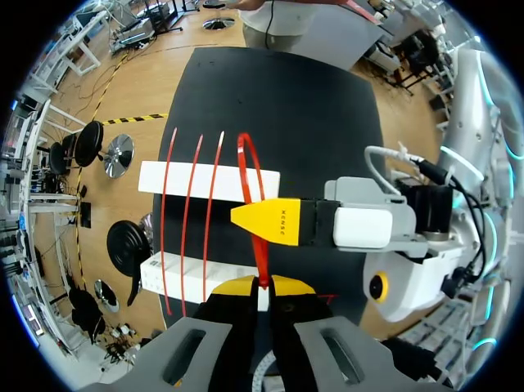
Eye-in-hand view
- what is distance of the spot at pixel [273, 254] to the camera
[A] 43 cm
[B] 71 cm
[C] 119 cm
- [A]
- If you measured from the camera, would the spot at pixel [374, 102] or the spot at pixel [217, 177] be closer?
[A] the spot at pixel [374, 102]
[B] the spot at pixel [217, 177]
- [B]
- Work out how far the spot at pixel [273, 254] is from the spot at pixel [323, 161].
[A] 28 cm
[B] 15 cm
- [A]
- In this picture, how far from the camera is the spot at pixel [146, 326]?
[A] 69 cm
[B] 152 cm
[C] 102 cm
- [C]
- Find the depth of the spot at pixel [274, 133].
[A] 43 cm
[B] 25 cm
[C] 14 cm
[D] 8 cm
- [A]
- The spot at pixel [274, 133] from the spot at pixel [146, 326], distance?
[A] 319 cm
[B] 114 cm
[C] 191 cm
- [C]
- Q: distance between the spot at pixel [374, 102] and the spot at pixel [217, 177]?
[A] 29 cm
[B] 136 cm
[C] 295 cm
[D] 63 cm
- [D]
